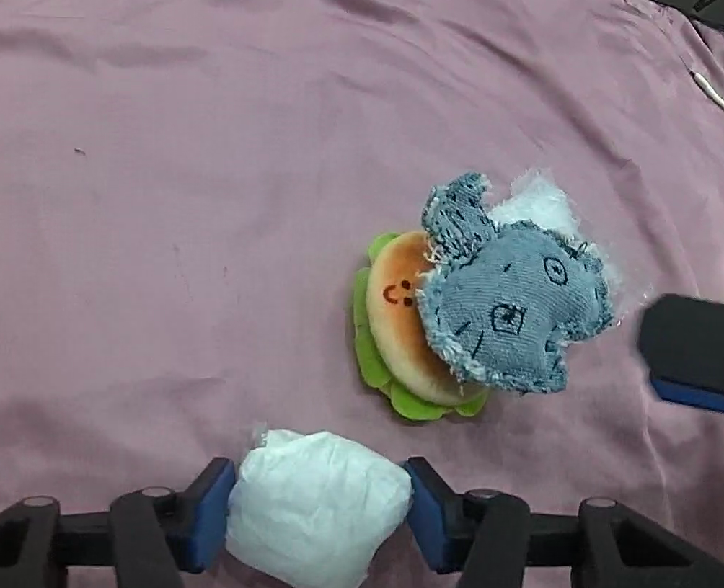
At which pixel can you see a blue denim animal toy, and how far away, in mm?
[515,308], 139 mm

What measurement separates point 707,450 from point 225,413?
0.20m

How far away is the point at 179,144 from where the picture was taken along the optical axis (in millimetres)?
189

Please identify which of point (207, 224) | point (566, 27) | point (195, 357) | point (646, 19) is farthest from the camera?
point (646, 19)

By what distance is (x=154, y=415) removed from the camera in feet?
0.48

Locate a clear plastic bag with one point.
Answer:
(540, 207)

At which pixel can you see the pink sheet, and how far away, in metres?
(111,149), 0.180 metres

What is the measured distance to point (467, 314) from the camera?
0.459 feet

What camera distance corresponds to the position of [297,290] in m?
0.17

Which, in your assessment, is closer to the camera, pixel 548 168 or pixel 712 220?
pixel 548 168

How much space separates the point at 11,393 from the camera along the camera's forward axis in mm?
136

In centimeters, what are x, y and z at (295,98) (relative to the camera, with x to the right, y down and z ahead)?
(-2.7, -8.3, 21.6)

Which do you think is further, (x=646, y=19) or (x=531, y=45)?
(x=646, y=19)

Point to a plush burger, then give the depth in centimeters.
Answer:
(399,329), 14.5 centimeters

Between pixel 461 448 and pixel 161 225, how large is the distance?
12.4cm

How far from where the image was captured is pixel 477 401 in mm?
156

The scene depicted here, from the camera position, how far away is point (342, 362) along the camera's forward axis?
168mm

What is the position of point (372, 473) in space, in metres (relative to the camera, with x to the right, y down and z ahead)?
(0.003, 0.041, 0.118)

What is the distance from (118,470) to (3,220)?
0.10m

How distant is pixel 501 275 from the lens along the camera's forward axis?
0.472ft

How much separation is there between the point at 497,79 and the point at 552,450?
0.20m
